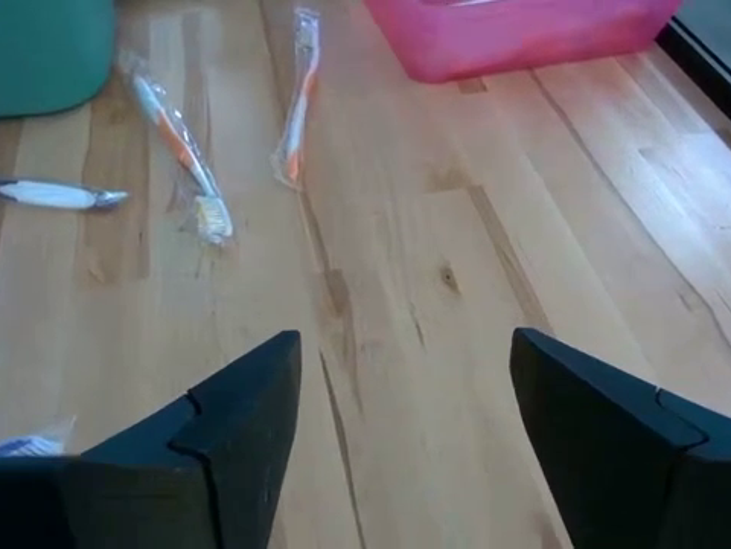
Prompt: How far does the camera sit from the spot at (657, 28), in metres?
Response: The spot at (657, 28) sits about 0.417 m away.

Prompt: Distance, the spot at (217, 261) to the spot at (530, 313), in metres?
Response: Estimated: 0.187 m.

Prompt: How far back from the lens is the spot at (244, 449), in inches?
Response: Its depth is about 2.8 in.

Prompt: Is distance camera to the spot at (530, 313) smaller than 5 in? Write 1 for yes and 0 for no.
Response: 0

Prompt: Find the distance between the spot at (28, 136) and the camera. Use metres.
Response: It's about 0.347 m away.

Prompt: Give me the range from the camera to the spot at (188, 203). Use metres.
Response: Looks like 0.320 m.

